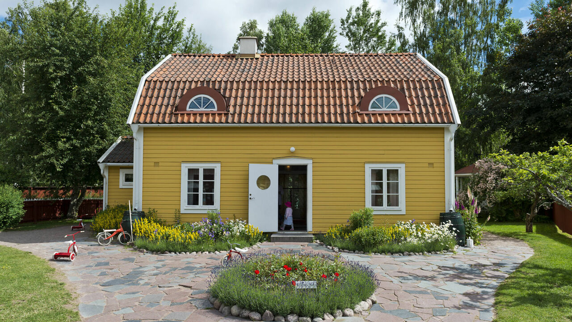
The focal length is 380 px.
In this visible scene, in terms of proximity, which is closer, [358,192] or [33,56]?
[358,192]

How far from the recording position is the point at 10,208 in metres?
15.8

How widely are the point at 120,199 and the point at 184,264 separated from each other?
8.19m

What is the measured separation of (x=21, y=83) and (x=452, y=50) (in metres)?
28.5

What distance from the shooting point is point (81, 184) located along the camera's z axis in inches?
766

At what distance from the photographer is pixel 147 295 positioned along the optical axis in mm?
6465

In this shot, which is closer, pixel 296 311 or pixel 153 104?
pixel 296 311

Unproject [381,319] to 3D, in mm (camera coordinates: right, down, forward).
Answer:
(1375, 2265, 5387)

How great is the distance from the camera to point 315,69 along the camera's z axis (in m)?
14.5

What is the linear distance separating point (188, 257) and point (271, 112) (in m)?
5.42

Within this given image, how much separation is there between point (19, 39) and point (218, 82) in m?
18.3

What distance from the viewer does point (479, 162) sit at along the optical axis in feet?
57.9

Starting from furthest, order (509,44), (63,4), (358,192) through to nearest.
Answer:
(509,44), (63,4), (358,192)

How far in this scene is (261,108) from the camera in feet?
41.8

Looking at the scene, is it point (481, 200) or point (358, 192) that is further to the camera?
point (481, 200)

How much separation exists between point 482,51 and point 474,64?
1.07m

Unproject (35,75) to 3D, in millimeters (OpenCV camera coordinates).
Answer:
(-11096, -3791, 16641)

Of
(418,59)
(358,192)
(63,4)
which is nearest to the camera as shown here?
(358,192)

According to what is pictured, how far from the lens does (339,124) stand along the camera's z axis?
1223cm

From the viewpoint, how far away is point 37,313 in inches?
219

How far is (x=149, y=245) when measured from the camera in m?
10.3

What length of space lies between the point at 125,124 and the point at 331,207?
496 inches

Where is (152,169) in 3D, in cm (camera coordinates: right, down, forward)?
(-447, 29, 1255)
